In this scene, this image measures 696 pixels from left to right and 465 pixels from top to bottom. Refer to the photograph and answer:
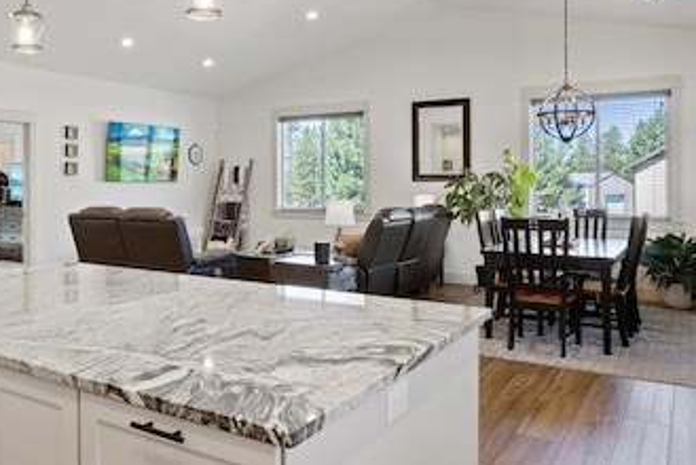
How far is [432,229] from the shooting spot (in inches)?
294

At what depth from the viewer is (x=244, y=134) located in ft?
32.8

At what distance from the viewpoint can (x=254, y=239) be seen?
998cm

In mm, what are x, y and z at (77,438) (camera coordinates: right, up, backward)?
(-626, -474, -1465)

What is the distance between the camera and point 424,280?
7.64 metres

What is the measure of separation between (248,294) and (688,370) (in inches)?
146

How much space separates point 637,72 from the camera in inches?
301

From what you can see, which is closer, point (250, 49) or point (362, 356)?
point (362, 356)

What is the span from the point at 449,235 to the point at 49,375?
292 inches

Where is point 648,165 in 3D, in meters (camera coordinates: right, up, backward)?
(3.30, 0.78, -7.80)

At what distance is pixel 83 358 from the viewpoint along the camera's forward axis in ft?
5.10

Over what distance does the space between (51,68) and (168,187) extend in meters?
2.57

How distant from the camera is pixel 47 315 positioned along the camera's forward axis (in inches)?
78.9

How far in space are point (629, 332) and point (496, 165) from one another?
3042mm

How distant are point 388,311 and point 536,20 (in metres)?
6.87

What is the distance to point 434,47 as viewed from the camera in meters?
8.68

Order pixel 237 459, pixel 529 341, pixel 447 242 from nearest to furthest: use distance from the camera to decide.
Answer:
pixel 237 459
pixel 529 341
pixel 447 242

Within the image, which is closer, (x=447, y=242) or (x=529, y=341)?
(x=529, y=341)

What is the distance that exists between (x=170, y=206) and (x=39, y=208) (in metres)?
2.29

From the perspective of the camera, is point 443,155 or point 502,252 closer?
point 502,252

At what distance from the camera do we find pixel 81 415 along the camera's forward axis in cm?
145

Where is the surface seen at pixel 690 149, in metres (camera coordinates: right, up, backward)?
(3.61, 0.92, -7.52)

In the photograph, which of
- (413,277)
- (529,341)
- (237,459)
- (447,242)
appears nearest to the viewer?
(237,459)
